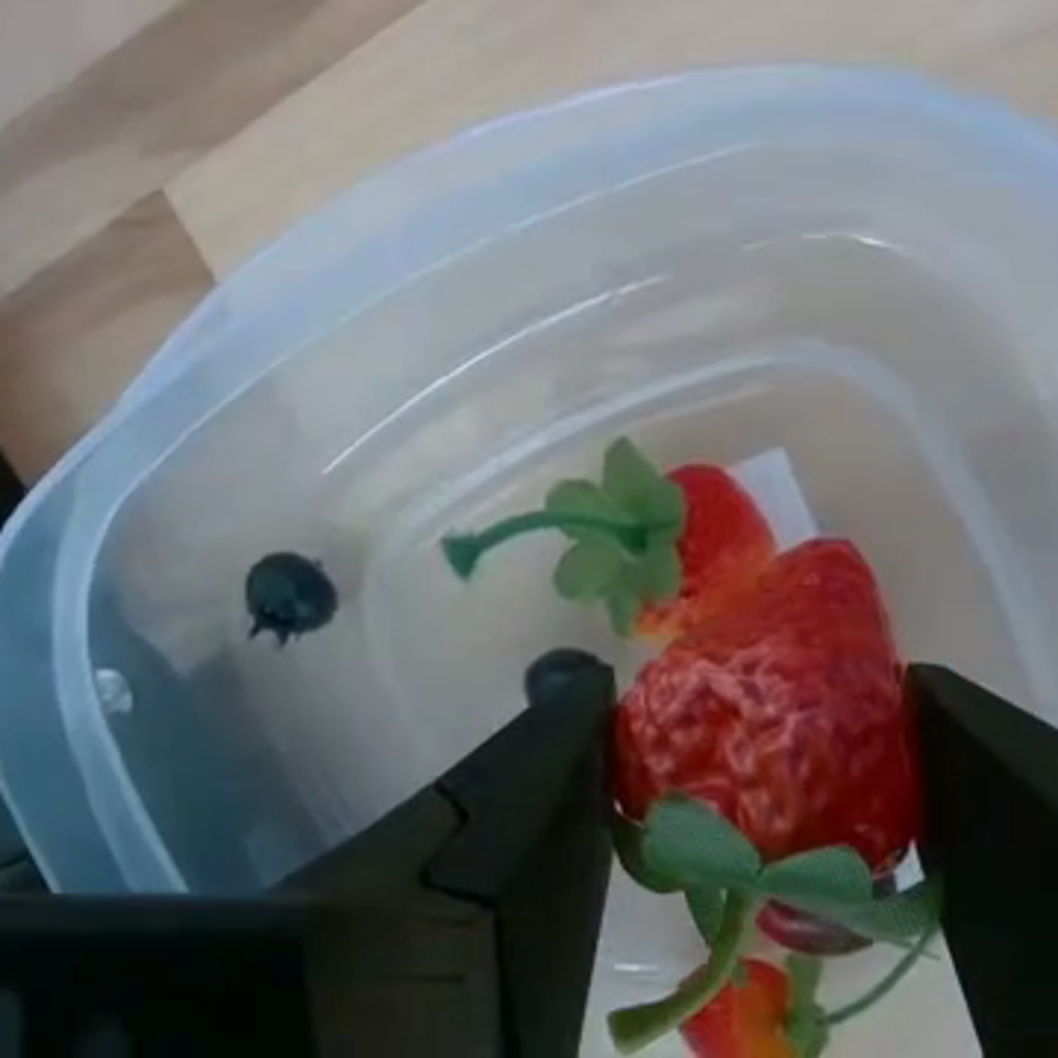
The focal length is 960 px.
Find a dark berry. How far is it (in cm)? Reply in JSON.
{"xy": [289, 586], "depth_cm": 15.7}
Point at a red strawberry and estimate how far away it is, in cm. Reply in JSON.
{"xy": [765, 721], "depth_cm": 8.8}
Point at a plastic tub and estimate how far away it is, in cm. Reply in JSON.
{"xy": [739, 263], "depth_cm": 14.8}
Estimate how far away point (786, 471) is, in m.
0.153
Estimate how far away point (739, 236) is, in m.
0.148
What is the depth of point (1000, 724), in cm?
8.4
